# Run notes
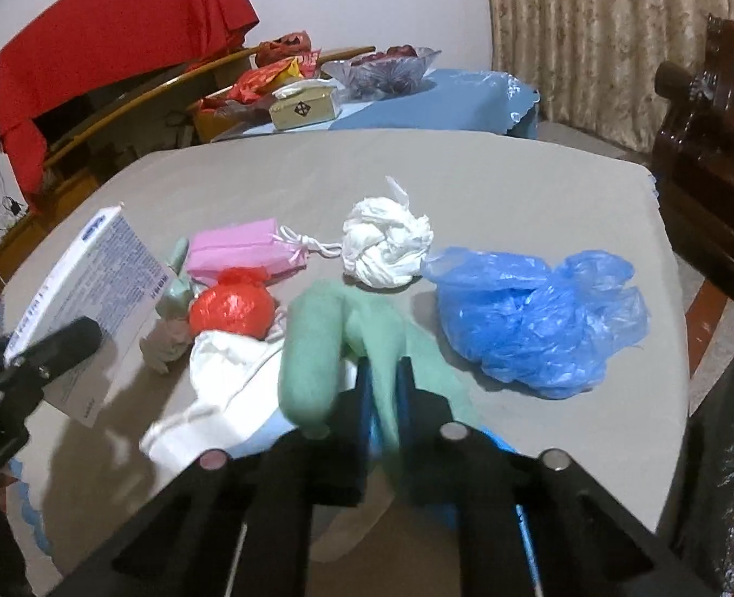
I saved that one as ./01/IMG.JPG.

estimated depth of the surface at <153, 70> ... 882 mm.
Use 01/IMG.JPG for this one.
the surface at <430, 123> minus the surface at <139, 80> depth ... -464 mm.
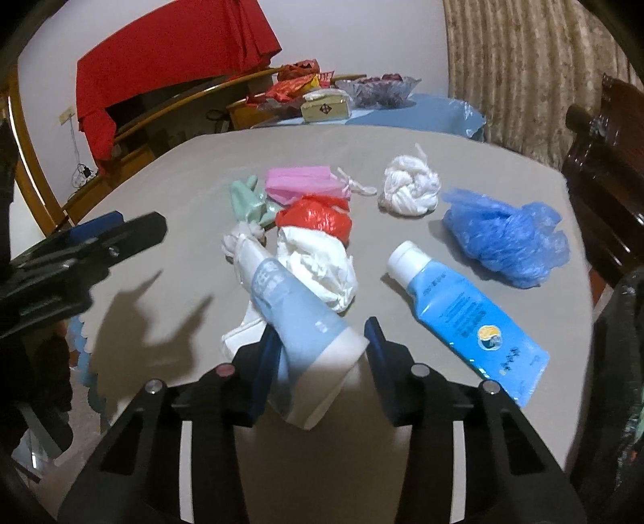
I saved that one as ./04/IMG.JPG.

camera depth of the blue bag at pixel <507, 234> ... 142 mm.
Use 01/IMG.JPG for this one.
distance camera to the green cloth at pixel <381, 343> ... 114 mm.
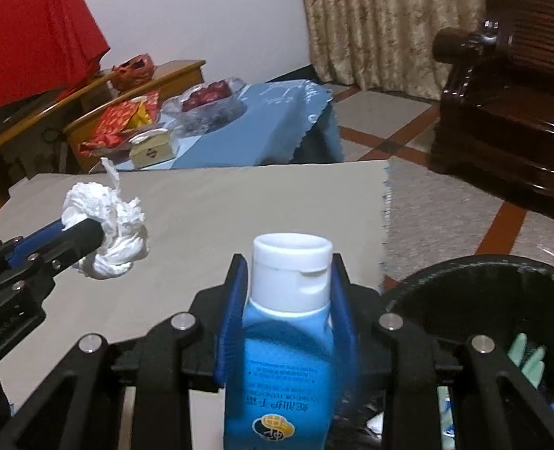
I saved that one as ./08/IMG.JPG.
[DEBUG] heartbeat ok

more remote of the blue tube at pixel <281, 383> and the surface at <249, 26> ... The surface at <249, 26>.
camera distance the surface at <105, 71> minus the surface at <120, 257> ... 1173 mm.
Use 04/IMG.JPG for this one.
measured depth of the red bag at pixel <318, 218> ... 186 mm.
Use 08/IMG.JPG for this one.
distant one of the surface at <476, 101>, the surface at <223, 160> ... The surface at <476, 101>.
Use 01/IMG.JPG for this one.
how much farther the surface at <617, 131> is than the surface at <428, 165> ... 1010 mm.
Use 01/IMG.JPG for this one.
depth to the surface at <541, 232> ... 231 mm.
